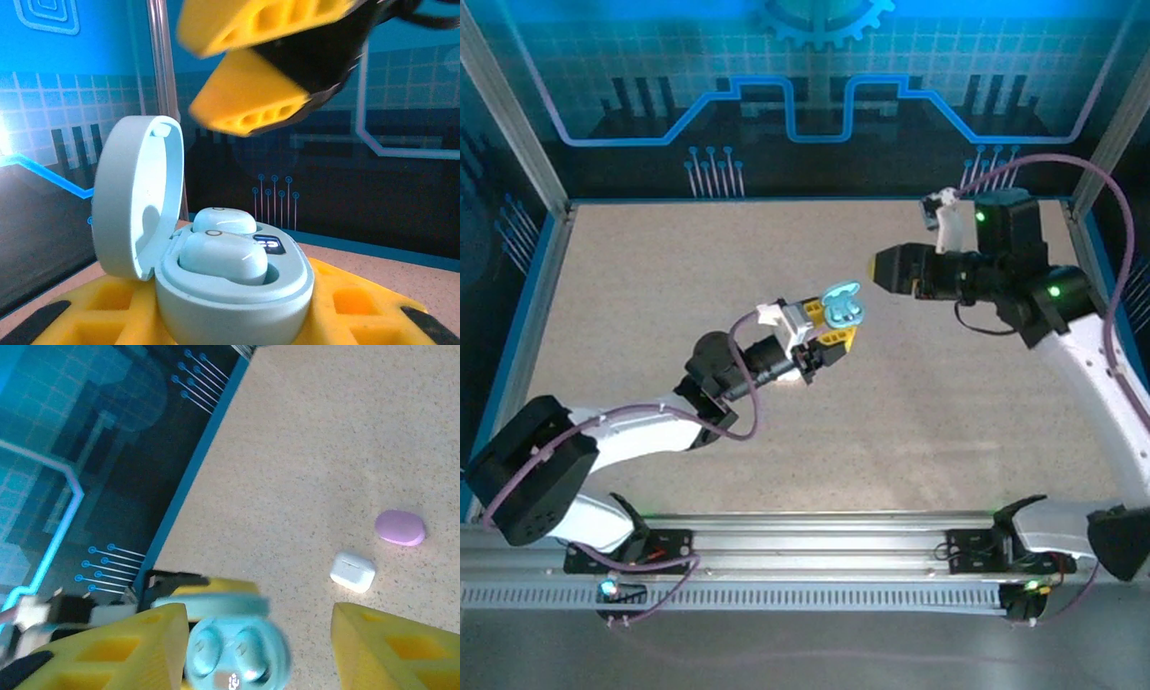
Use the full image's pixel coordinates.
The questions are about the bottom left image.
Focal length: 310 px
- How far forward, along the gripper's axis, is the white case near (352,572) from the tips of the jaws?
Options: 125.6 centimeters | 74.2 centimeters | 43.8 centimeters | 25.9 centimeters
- 25.9 centimeters
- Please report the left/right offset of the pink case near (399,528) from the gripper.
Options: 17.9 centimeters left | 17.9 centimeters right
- 17.9 centimeters right
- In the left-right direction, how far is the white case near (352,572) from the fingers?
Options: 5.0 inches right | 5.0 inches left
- 5.0 inches right
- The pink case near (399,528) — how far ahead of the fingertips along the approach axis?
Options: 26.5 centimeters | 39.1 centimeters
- 26.5 centimeters
